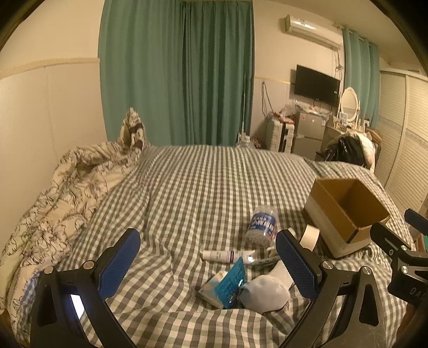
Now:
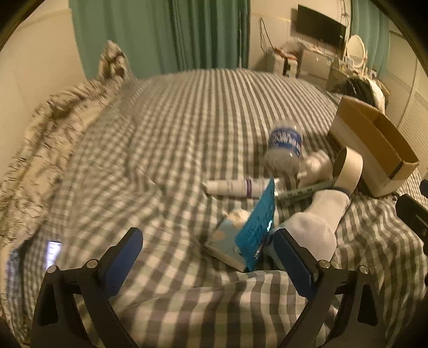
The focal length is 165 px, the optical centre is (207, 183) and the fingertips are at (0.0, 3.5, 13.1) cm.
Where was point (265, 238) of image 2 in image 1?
[237, 290]
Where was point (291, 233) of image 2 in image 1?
[252, 287]
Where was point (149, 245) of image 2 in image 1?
[165, 287]
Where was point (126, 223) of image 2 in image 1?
[153, 273]
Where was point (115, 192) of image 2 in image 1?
[139, 251]
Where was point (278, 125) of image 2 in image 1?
[257, 211]
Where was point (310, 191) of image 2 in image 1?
[274, 260]
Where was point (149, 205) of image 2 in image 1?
[164, 264]
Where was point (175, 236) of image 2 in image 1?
[180, 284]
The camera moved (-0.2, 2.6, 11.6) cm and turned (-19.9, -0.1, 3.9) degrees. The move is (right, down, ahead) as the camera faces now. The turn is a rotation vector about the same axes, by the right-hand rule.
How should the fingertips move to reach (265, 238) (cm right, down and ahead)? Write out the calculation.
Same point in image 1: (237, 290)
Lens distortion: too large to triangulate
Estimated depth: about 16.3 cm
Right of the camera: about 6.2 cm
Down from the camera: about 5.9 cm
From the fingertips = (right, down, depth) - fingertips = (6.2, 5.9, 16.3) - (0.0, 3.5, 13.1) = (6.2, 2.4, 3.2) cm
Is that point where the fingertips would close? no
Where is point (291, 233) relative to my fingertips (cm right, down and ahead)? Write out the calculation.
Same point in image 1: (252, 287)
Lens distortion: too large to triangulate
Estimated depth: about 14.9 cm
Right of the camera: about 8.6 cm
Down from the camera: about 5.2 cm
From the fingertips = (right, down, depth) - fingertips = (8.6, 5.2, 14.9) - (0.0, 3.5, 13.1) = (8.6, 1.7, 1.8) cm
Is that point where the fingertips would close? no
